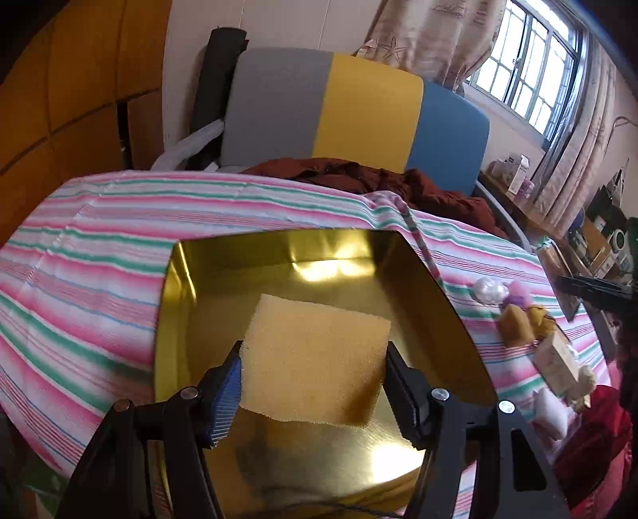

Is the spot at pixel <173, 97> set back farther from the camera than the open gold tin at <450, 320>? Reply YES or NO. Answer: YES
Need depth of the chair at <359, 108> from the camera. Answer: 75.6 centimetres
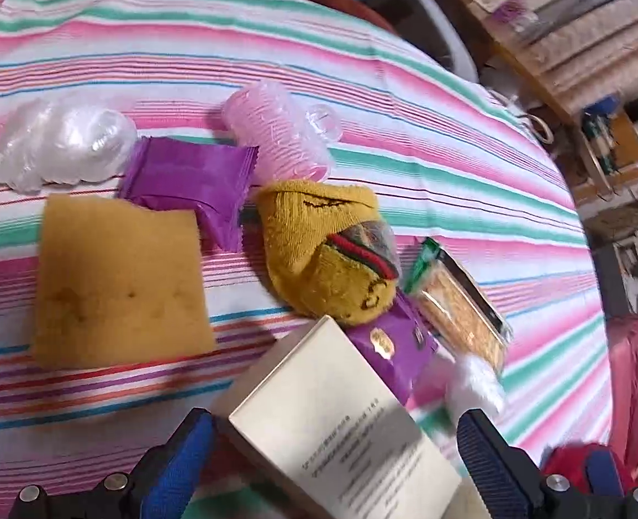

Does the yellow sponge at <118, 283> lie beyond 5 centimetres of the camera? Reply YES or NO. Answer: YES
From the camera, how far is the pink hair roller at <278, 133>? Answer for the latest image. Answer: 16.2 centimetres
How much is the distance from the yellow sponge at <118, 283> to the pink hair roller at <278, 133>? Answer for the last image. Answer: 10.3 centimetres
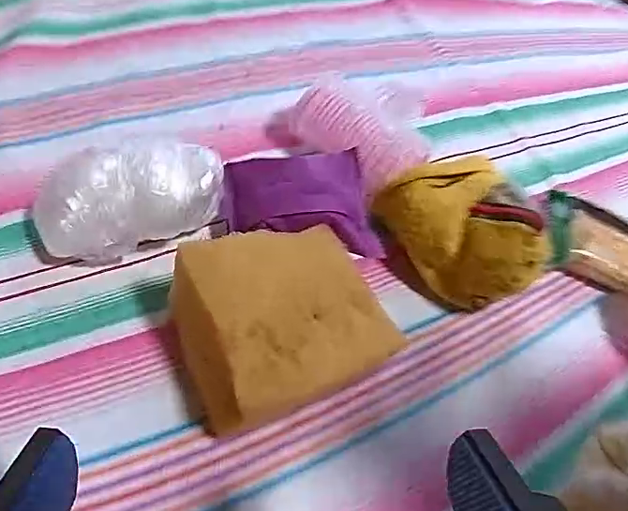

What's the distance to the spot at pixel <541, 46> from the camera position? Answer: 42.3 centimetres
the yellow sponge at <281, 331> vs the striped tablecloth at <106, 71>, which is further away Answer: The striped tablecloth
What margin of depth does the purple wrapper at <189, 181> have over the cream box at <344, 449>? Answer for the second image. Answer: 3.6 centimetres
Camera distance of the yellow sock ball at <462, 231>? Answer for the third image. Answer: 23.0 centimetres
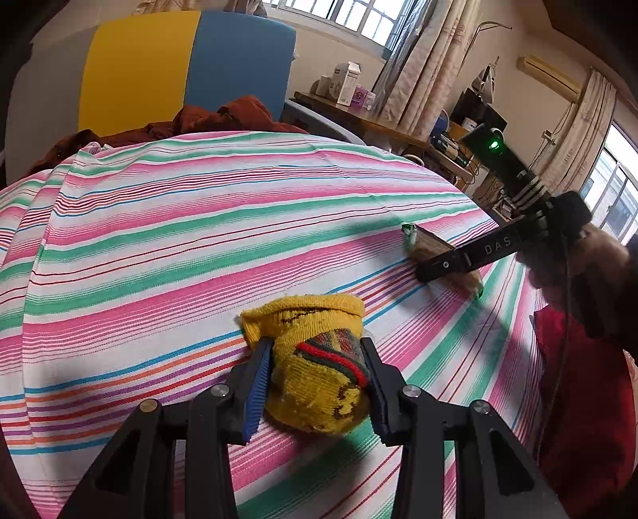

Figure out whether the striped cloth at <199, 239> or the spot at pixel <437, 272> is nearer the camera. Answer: The striped cloth at <199, 239>
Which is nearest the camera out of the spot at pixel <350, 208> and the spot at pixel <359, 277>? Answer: The spot at pixel <359, 277>
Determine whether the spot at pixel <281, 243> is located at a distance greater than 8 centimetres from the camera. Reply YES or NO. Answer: YES
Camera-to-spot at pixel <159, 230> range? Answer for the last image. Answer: 15.4 centimetres
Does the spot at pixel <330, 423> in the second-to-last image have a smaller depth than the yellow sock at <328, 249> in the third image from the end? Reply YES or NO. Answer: NO
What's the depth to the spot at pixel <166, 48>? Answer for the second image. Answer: 18.1 centimetres
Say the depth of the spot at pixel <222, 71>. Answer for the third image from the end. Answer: 19.5 centimetres
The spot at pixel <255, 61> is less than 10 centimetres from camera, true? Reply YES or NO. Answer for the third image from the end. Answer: NO
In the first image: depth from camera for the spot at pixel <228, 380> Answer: 8.3 centimetres
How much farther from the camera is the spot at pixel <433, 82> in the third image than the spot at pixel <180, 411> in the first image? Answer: 28.5 centimetres
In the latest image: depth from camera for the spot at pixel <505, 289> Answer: 26.7 centimetres
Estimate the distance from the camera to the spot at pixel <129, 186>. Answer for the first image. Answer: 38.7 centimetres
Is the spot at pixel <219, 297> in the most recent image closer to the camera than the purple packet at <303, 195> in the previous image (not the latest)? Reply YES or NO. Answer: YES
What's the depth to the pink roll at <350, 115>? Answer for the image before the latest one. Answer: 26.0 centimetres
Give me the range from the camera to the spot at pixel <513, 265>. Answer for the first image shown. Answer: 44.6 centimetres
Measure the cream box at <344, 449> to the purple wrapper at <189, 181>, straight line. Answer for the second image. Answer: 11.9 centimetres
